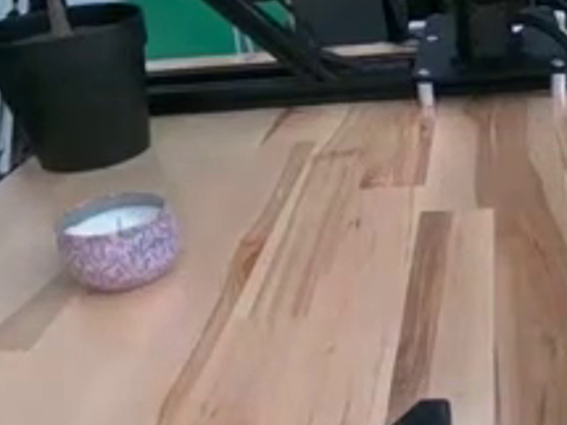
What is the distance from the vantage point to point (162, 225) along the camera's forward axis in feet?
1.601

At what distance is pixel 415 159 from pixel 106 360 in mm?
263

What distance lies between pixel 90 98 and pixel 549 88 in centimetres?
35.2

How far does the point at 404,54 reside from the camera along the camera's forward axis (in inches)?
31.04

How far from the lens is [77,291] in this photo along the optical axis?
0.497 m

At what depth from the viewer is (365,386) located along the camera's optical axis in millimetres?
365

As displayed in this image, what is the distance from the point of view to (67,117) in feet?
2.193

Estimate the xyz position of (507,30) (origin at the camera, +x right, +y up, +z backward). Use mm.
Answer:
(182, 147, -684)

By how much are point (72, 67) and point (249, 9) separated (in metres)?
0.158

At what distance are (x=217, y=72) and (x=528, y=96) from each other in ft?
0.922

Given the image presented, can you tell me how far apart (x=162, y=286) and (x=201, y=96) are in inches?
12.46

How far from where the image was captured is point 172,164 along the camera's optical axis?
26.08 inches

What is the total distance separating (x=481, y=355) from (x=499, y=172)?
20.9 cm

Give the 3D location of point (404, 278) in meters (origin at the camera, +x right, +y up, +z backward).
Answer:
(0.064, -0.034, -0.444)

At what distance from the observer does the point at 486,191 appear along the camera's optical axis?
0.527 meters

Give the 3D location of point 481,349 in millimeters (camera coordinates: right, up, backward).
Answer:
(89, -61, -372)

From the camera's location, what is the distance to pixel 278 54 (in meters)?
0.744

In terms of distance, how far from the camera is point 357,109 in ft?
2.344
